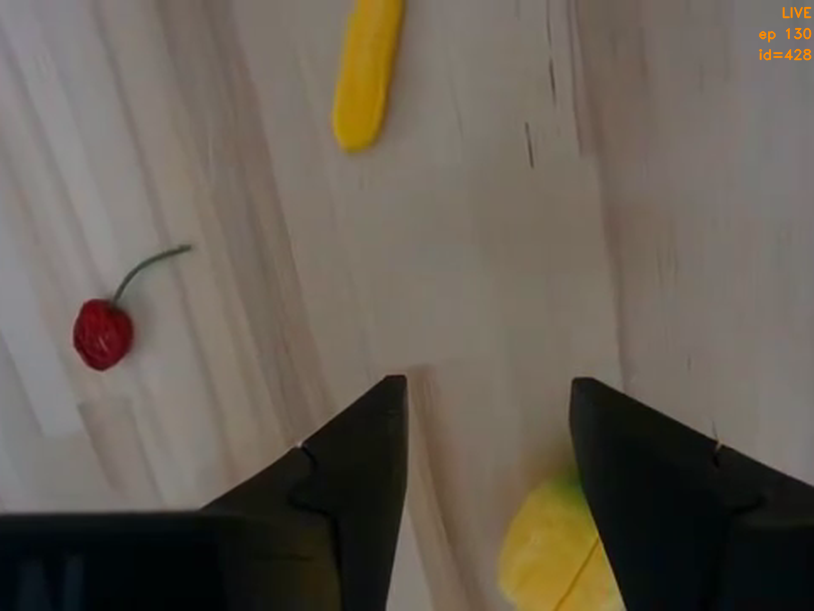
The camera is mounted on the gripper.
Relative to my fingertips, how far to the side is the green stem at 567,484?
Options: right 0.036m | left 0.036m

right 0.036m

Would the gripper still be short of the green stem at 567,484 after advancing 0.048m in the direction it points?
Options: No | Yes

Yes

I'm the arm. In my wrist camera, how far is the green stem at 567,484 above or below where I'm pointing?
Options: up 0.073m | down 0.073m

down 0.073m

